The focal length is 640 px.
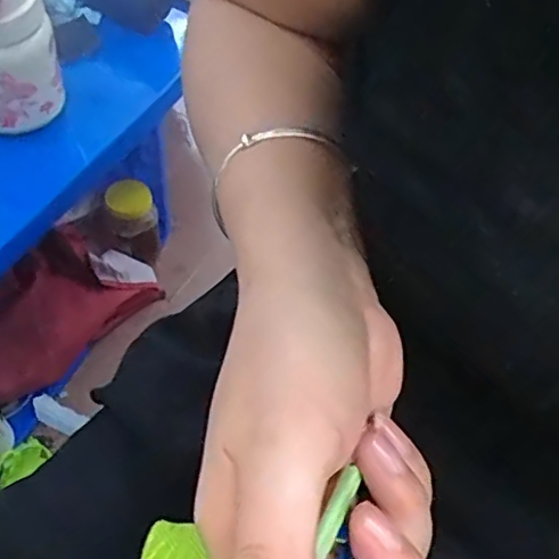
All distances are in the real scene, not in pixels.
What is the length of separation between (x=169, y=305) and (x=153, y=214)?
0.150 metres

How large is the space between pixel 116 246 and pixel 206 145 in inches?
27.89

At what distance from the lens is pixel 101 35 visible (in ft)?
2.320

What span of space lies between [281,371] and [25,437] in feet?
2.736

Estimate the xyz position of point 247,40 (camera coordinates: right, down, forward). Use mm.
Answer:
(-15, -114, 308)

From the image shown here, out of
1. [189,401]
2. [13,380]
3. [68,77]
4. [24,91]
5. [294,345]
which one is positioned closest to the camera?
[294,345]

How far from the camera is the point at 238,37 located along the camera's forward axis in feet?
1.019

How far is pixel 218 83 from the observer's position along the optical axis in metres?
0.313

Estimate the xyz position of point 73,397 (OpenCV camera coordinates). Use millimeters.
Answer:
(-312, 180, 957)

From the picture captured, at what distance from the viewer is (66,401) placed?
95.0cm

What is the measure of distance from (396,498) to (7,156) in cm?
54.2

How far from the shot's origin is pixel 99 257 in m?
0.963

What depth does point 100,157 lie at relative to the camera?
613 millimetres

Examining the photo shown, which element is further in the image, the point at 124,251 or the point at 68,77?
the point at 124,251

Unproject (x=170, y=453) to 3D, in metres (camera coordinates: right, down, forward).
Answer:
(-0.064, 0.102, 0.373)

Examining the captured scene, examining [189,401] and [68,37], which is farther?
[68,37]

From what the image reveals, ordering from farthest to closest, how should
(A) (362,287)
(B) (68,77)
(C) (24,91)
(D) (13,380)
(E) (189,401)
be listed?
1. (D) (13,380)
2. (B) (68,77)
3. (C) (24,91)
4. (E) (189,401)
5. (A) (362,287)

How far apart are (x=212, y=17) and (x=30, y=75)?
31.8cm

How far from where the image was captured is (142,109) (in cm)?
65.9

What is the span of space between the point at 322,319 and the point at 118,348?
0.864 m

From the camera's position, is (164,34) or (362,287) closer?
(362,287)

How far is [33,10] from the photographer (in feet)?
1.771

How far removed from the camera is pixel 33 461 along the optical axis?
0.884m
